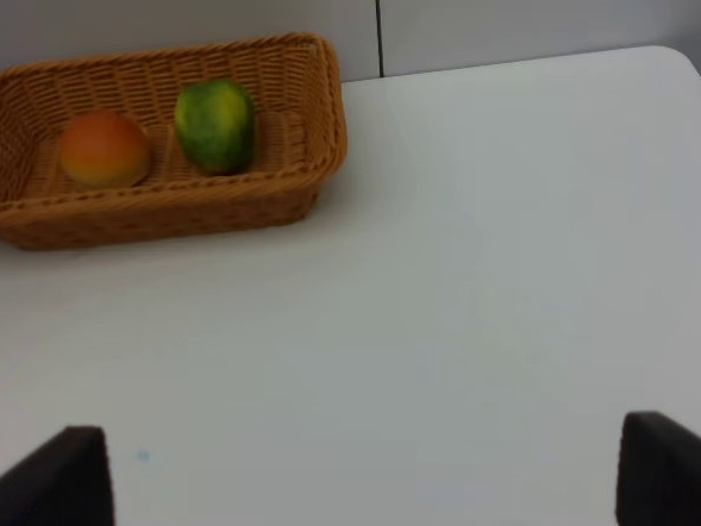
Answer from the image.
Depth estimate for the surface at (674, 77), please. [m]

0.647 meters or so.

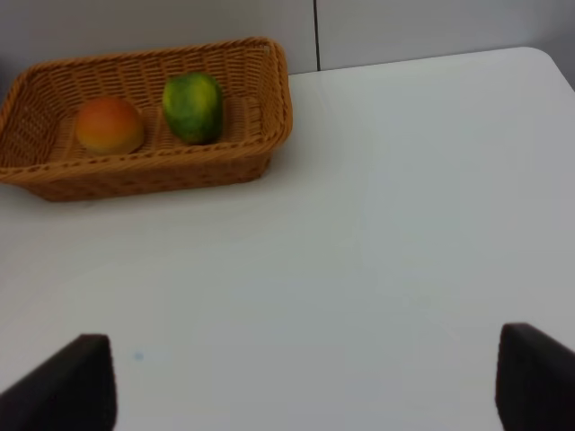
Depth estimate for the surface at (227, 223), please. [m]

0.517 meters or so.

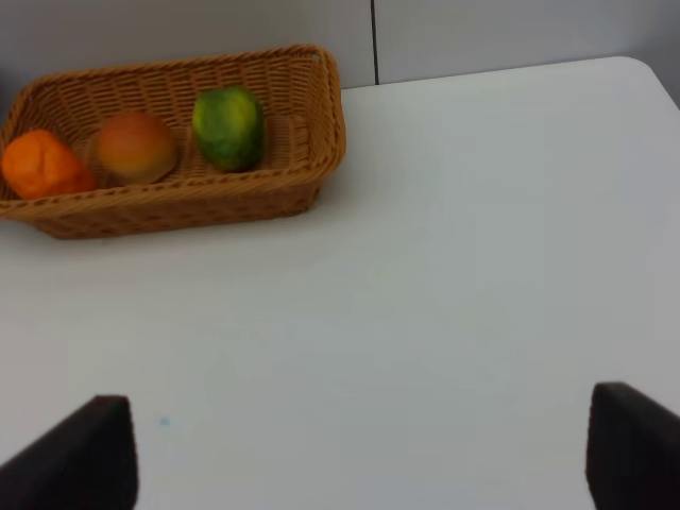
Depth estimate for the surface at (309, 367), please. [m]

0.444 meters or so.

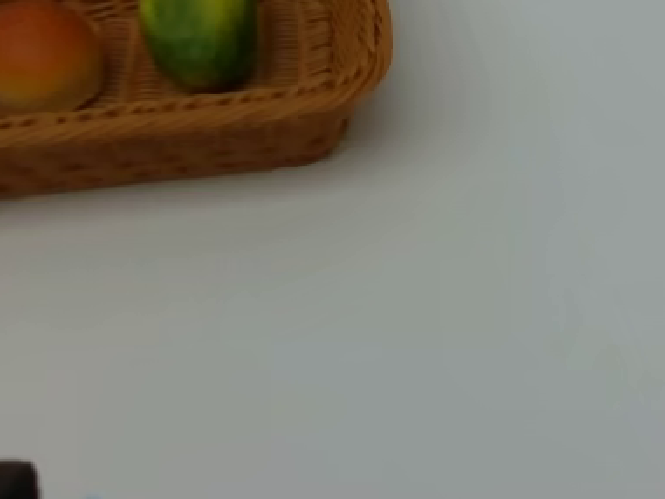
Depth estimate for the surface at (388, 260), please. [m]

0.501 meters or so.

